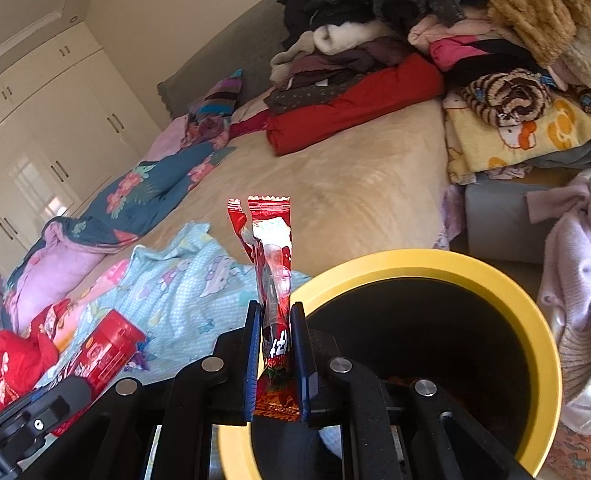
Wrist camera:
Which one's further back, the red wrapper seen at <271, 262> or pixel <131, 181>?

Pixel <131, 181>

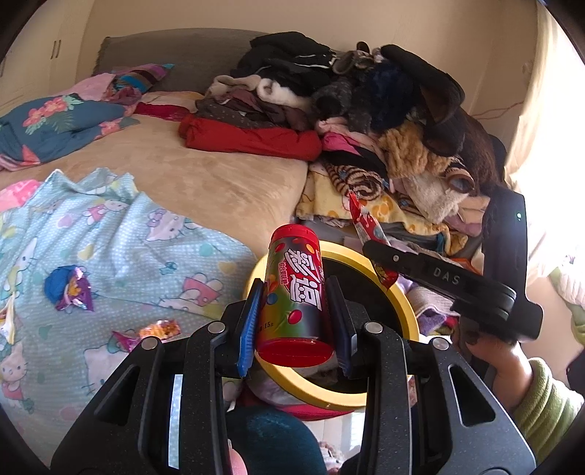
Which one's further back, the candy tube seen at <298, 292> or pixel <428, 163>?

Pixel <428, 163>

